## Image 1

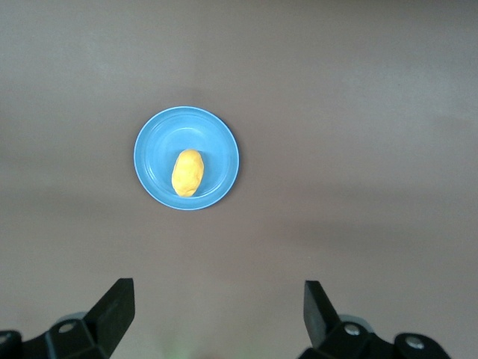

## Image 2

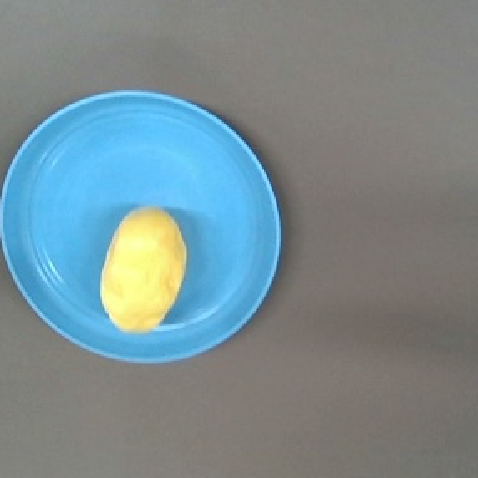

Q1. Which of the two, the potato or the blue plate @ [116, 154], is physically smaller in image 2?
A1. potato

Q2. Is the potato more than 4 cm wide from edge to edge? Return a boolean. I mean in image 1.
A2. true

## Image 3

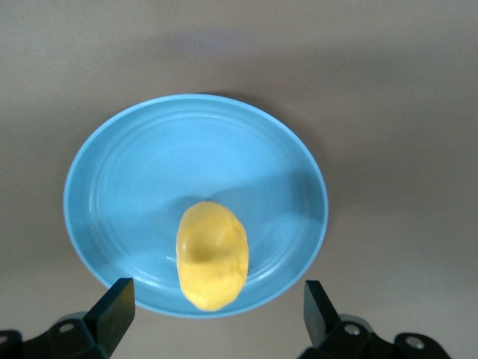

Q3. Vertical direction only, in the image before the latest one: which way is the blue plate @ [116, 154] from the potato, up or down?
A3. up

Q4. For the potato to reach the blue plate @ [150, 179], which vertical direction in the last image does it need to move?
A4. up

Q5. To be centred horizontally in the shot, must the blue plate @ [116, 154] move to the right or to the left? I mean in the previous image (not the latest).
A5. right

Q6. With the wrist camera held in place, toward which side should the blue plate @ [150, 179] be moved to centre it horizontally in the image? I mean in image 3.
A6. right

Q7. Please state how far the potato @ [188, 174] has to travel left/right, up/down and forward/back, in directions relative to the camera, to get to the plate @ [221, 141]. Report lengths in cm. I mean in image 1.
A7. 5.8 to the right, 6.3 up and 3.8 forward

